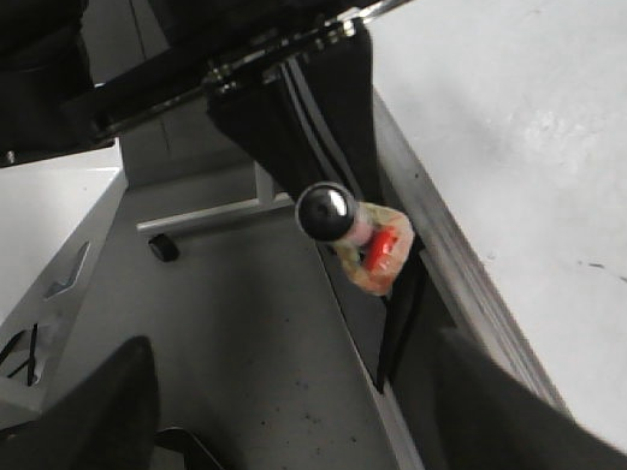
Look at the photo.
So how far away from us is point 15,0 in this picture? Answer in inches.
13.6 inches
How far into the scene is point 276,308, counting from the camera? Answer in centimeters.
123.3 centimeters
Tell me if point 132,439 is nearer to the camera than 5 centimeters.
Nope
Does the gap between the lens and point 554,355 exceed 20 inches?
Nope
